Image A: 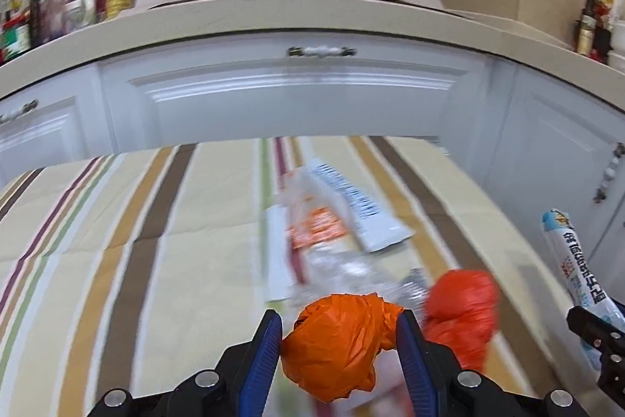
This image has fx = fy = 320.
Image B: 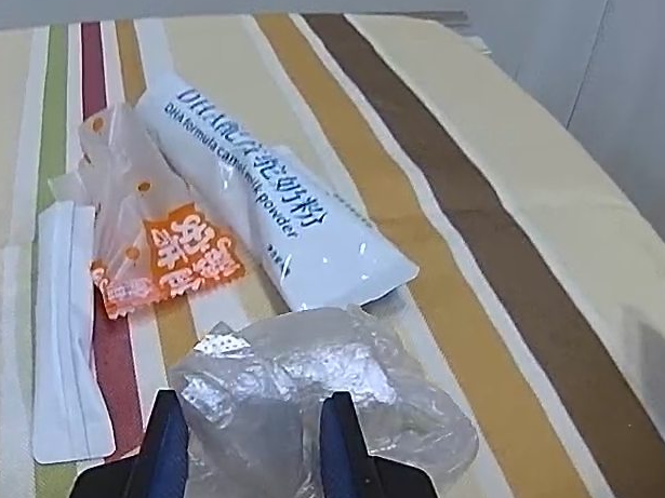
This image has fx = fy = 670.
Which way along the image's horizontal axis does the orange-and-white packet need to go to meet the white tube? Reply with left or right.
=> right
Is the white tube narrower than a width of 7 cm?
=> yes
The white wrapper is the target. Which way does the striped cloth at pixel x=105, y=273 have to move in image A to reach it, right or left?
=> right
